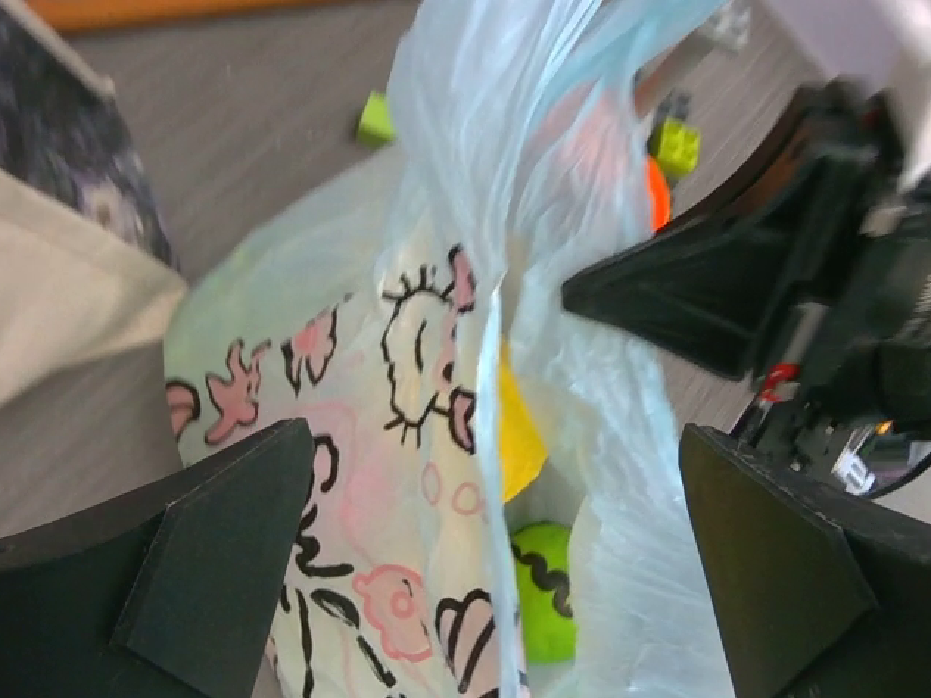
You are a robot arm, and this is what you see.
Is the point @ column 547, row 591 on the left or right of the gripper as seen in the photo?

Right

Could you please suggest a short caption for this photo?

Gripper above a printed plastic bag

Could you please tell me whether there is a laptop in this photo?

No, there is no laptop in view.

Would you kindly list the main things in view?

A translucent bag with printed drawings and colourful items inside, dark gripper fingers, a black mechanical device, small green blocks and pale fabric on a grey surface.

